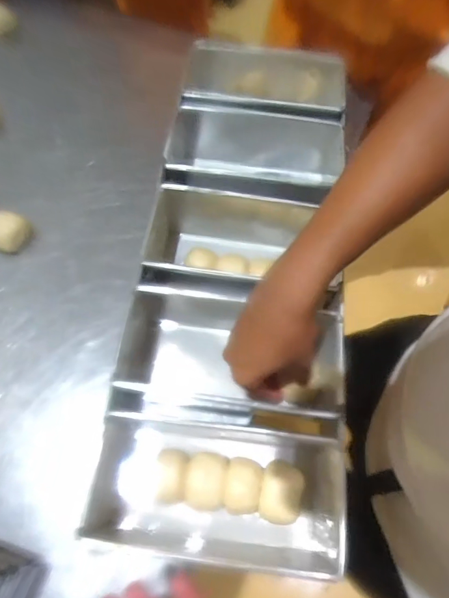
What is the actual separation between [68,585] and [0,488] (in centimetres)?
11.7

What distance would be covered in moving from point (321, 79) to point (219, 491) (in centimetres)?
54.3

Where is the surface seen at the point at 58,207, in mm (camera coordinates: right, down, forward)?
(-240, -134, 582)

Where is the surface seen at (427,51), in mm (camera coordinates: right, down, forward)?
(305, -372, 601)

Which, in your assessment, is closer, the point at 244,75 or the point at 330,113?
the point at 330,113

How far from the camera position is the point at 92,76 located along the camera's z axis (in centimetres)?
66.1

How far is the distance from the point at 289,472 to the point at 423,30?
61.6 cm

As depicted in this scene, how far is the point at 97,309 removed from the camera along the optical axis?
49.8 cm

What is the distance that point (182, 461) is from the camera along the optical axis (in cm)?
40.2

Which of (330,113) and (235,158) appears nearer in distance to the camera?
(330,113)

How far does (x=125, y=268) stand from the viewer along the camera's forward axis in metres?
0.524

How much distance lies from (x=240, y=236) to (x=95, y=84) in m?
0.379

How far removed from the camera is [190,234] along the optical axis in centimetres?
51.6

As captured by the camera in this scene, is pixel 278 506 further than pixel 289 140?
No

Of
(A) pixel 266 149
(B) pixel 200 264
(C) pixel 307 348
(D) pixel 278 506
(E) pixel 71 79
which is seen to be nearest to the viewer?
(C) pixel 307 348

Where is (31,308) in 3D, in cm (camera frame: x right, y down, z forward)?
(-24.2, 1.2, 50.3)

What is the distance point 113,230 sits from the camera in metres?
0.554

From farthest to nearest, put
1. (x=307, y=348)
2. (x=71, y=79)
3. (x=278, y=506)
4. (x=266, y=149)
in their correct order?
1. (x=71, y=79)
2. (x=266, y=149)
3. (x=278, y=506)
4. (x=307, y=348)

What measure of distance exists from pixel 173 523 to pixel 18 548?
5.79 inches

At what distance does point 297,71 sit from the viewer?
565 millimetres

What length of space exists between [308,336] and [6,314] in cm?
38.1

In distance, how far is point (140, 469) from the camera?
0.399 metres

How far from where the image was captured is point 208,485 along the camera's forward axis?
1.262 ft
